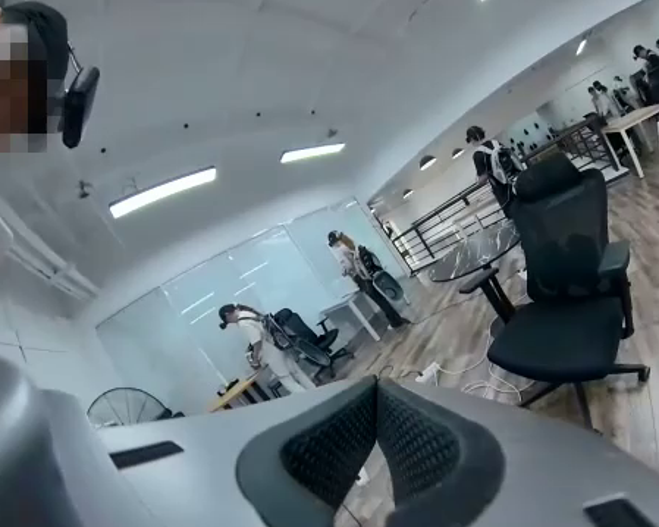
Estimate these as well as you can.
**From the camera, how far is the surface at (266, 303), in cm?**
398 cm

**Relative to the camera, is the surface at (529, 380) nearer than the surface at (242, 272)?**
yes

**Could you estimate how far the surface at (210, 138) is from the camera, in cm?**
333 cm

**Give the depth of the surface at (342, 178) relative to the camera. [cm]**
605 cm

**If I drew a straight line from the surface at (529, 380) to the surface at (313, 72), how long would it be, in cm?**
492 cm

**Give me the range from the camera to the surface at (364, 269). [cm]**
310 cm

